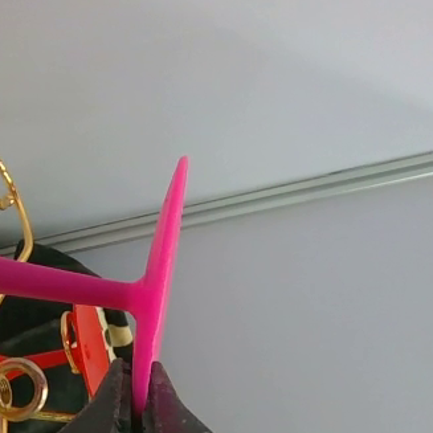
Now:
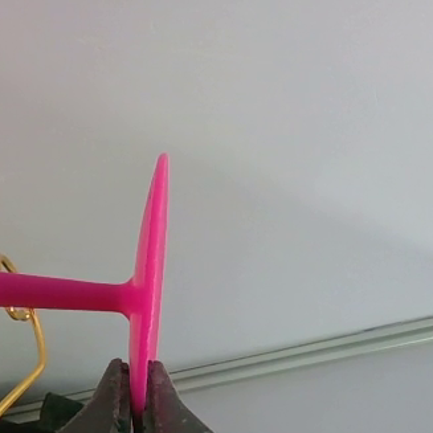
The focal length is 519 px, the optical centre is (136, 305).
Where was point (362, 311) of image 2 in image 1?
[327, 157]
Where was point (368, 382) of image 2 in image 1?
[325, 224]
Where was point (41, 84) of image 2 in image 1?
out of view
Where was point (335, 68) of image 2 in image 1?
out of view
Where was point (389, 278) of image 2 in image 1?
[358, 127]
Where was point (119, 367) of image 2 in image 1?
on the gripper
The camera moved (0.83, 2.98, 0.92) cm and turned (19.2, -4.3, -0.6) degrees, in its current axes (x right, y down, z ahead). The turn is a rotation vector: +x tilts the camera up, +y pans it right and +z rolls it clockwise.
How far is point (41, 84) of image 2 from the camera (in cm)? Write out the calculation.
In image 1: out of view, so can't triangulate
Depth by eye ≈ 25.0 cm
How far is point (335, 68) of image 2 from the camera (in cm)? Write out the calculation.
In image 1: out of view, so can't triangulate
Depth by eye ≈ 27.7 cm
